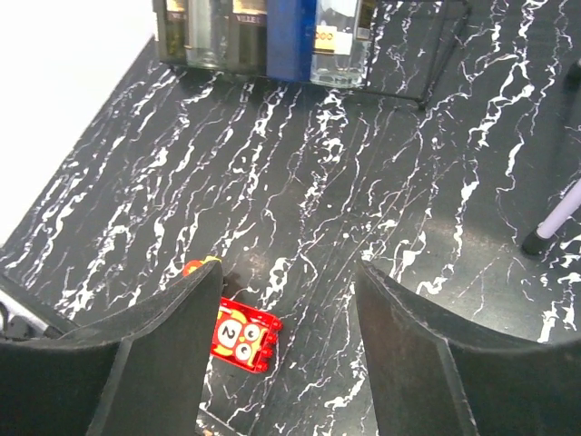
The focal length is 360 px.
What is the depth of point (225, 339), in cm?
40.9
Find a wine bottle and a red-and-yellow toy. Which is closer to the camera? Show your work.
Wine bottle: pixel (343, 20), depth ≈ 47.1 cm
Red-and-yellow toy: pixel (245, 338), depth ≈ 40.5 cm
Compare the depths: 40.5 < 47.1
Closer: red-and-yellow toy
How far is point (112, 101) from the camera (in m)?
0.734
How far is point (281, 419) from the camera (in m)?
0.381
